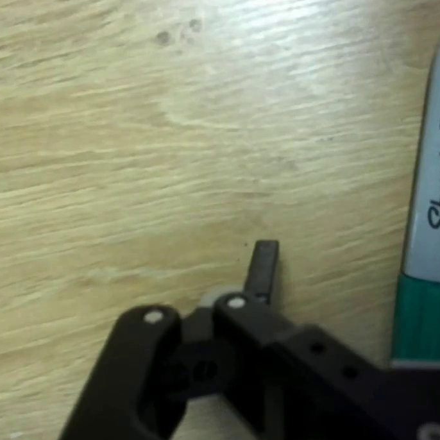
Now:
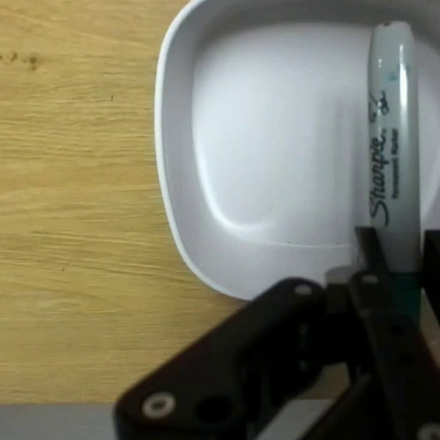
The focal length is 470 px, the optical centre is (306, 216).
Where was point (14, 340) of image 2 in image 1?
out of view
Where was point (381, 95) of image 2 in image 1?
moved
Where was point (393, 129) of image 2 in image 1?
moved
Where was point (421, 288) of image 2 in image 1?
on the gripper
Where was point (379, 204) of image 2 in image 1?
moved
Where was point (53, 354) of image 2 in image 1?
out of view
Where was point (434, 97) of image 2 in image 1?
out of view
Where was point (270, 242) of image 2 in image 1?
out of view
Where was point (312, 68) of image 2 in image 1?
out of view
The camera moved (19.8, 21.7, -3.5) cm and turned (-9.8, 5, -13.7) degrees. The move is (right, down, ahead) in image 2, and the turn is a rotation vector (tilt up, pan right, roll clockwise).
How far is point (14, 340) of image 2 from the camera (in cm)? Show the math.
In image 1: out of view, so can't triangulate
Depth ≈ 35.1 cm
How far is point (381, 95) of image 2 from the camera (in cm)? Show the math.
In image 1: it moved, so can't triangulate
Depth ≈ 16.6 cm
